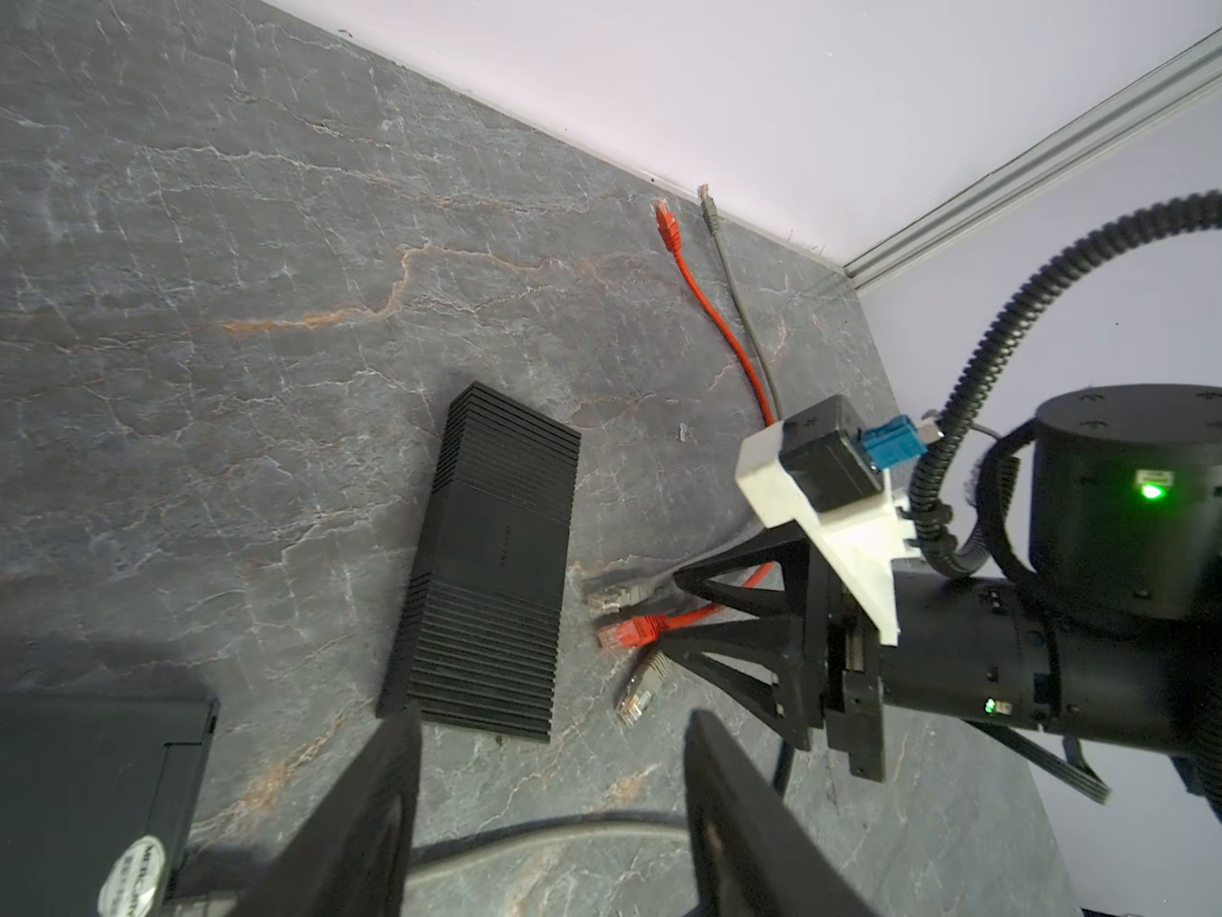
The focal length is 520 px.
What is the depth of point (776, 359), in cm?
48.6
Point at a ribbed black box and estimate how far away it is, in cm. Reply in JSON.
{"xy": [474, 654], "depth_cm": 20.9}
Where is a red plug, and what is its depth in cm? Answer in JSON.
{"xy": [667, 224], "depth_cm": 39.9}
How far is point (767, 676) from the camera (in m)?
0.333
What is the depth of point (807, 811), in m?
0.322
